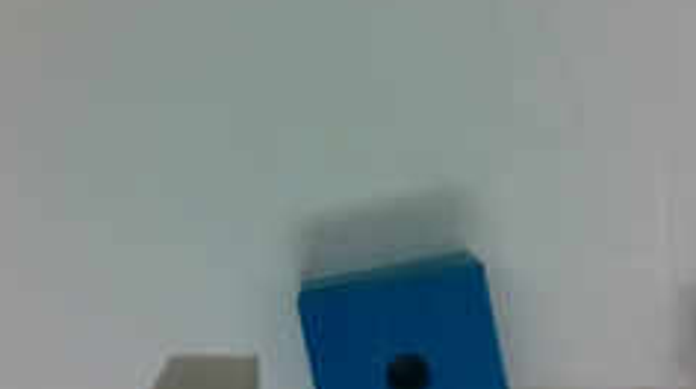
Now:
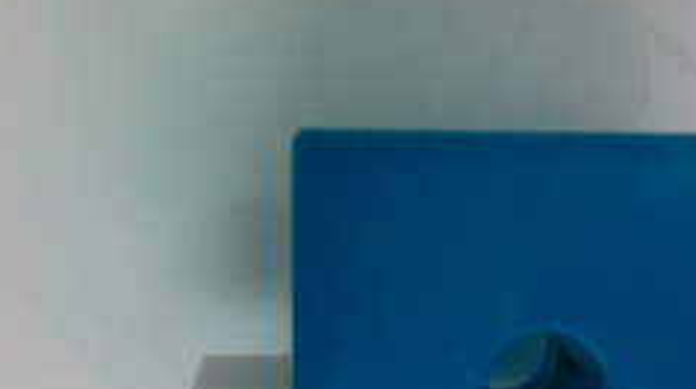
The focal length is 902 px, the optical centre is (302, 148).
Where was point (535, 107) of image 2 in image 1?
[441, 244]
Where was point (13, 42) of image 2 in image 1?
[190, 220]
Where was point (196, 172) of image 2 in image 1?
[278, 279]
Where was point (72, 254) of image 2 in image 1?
[220, 320]
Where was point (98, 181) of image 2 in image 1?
[232, 285]
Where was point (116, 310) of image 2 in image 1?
[242, 347]
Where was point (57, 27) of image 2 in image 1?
[211, 213]
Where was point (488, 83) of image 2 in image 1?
[418, 233]
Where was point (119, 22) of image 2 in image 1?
[240, 209]
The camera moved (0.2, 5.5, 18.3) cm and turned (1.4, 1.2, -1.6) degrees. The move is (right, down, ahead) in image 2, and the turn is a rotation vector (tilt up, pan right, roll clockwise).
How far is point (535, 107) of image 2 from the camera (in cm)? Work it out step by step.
In image 1: (441, 244)
Lens distortion: small
Without the rotation = (441, 244) rotated by (-1.4, -1.2, 1.6) degrees = (419, 270)
Shift in y = 270 - 107 = 163 px
Pixels from centre = 270 - 148 = 122 px
Depth = (focal length × move down - pixels from centre × move ahead) / shift = (902 × 5.5 - 122 × 18.3) / 163 = (4961 - 2232.6) / 163 = 2728.4 / 163 = 16.7 cm
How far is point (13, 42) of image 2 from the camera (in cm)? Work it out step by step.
In image 1: (190, 220)
Lens distortion: small
Without the rotation = (190, 220) rotated by (-1.4, -1.2, 1.6) degrees = (168, 239)
Shift in y = 239 - 42 = 197 px
Pixels from centre = 239 - 148 = 91 px
Depth = (focal length × move down - pixels from centre × move ahead) / shift = (902 × 5.5 - 91 × 18.3) / 197 = (4961 - 1665.3) / 197 = 3295.7 / 197 = 16.7 cm
